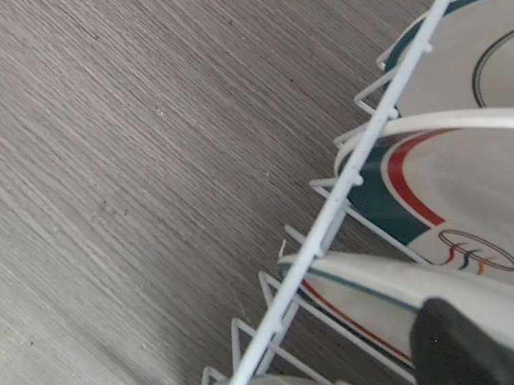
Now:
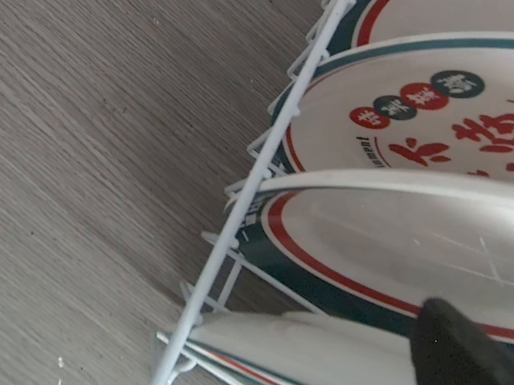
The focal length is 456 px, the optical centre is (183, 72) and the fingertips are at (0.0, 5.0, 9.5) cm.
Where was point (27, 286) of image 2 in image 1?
out of view
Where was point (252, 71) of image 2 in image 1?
[268, 163]
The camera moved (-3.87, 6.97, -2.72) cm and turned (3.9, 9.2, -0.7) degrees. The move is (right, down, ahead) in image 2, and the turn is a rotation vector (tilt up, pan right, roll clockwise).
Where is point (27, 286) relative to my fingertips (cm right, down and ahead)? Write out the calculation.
Match in image 1: out of view, so can't triangulate
Estimated depth ~ 23.9 cm
Right of the camera ~ -8.2 cm
Down from the camera ~ 10.6 cm
Offset = (right, down, depth) - fingertips = (-8.2, 10.6, 23.9) - (0.0, 5.0, 9.5) = (-8.2, 5.6, 14.4) cm
If I closed now, would that point be between the fingertips? no
